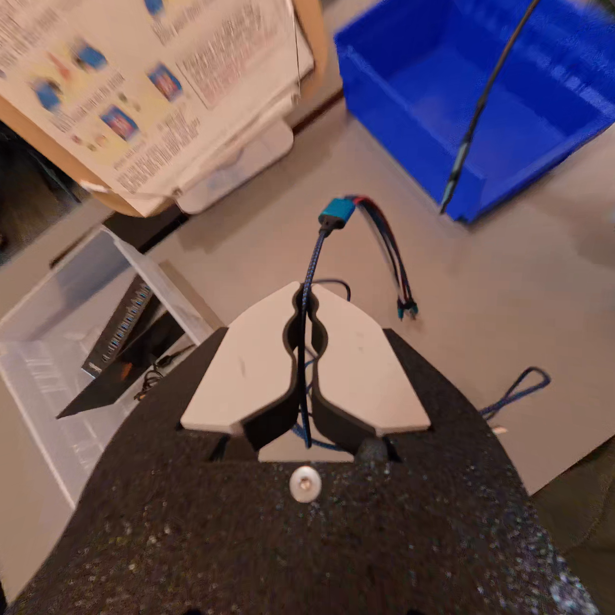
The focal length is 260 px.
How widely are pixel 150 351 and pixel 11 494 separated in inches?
12.68

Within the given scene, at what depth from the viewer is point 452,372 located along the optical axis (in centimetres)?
32.6

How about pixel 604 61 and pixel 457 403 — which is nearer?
pixel 457 403

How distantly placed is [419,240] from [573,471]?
31.9 cm

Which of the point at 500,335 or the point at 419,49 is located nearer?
the point at 500,335

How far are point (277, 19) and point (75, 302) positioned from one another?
469 millimetres

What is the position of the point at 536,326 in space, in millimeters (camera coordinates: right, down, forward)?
(283, 24, 320)

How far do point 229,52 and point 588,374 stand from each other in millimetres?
545

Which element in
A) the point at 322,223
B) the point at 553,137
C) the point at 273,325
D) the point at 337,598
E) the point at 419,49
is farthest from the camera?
the point at 419,49

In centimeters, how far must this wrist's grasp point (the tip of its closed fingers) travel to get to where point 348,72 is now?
38.1

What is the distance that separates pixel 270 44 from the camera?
292 mm

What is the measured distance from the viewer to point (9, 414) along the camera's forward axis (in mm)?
423

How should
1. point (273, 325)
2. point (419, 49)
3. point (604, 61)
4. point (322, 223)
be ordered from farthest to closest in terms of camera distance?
point (419, 49), point (604, 61), point (322, 223), point (273, 325)

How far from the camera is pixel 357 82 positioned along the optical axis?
0.349 m

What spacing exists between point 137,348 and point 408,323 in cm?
35.9

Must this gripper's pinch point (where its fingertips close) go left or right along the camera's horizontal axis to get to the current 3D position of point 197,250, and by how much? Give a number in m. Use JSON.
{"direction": "left", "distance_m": 0.179}

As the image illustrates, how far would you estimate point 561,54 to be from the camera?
0.312m

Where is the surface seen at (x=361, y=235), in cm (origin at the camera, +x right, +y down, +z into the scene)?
(8.0, -10.6, 38.1)

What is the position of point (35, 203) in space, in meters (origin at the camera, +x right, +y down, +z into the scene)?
(-1.541, -0.586, 1.459)

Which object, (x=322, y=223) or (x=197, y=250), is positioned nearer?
(x=322, y=223)

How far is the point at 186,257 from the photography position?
1.390ft

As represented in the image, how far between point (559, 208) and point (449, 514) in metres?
0.459

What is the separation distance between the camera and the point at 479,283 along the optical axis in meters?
0.340

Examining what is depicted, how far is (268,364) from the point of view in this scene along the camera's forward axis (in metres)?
0.080

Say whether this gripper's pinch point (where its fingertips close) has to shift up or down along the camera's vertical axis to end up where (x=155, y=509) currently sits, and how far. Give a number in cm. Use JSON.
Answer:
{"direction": "down", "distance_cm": 4.6}

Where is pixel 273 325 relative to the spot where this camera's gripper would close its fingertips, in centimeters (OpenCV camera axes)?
(-1.2, 1.7, -4.8)

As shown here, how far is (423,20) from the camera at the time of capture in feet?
1.235
